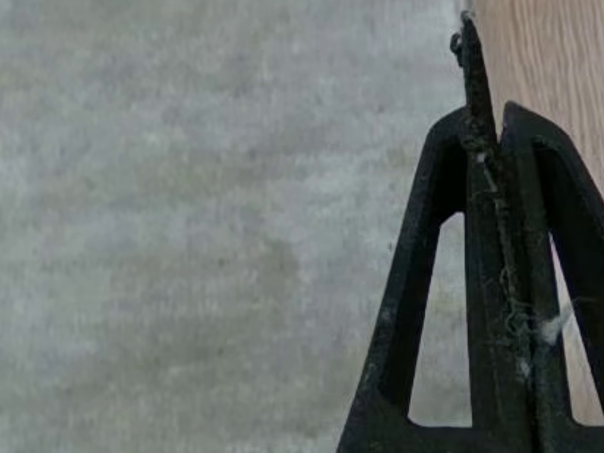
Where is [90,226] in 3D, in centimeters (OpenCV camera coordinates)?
(-16.7, -0.1, 79.0)

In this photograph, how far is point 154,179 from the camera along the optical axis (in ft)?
2.610

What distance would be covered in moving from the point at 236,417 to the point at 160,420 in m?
0.057

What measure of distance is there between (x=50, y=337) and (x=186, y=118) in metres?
0.207

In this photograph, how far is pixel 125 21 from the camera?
0.855 m

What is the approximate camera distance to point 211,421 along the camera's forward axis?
71.8 centimetres

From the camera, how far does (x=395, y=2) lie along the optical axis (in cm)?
82.2

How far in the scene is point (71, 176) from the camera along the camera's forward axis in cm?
80.9

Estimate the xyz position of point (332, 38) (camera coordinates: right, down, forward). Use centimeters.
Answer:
(2.8, -16.2, 81.8)

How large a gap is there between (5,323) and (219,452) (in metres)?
0.202

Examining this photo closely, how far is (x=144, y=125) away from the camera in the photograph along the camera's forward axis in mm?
815

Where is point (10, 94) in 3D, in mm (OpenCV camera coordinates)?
(-247, -114, 846)

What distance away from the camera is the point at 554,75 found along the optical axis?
783mm

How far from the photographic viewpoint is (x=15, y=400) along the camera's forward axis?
75.1 centimetres

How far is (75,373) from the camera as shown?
0.750m
